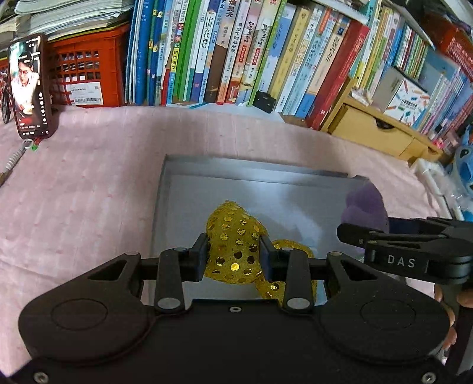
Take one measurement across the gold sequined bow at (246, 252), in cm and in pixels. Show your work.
Real size ≈ 4.6 cm
Opposite edges: (235, 284), (259, 221)
Size in the image = √((259 − 235)² + (284 − 221)²) = 67 px
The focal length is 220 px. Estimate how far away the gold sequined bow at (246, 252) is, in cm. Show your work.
Depth = focal length × real size ÷ size in the image = 220 × 4.6 ÷ 67 = 15.1 cm
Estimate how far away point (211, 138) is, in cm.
30.5
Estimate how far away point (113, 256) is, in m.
0.178
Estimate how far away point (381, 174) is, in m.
0.366
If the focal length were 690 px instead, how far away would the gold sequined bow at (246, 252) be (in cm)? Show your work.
Depth = focal length × real size ÷ size in the image = 690 × 4.6 ÷ 67 = 47.4 cm
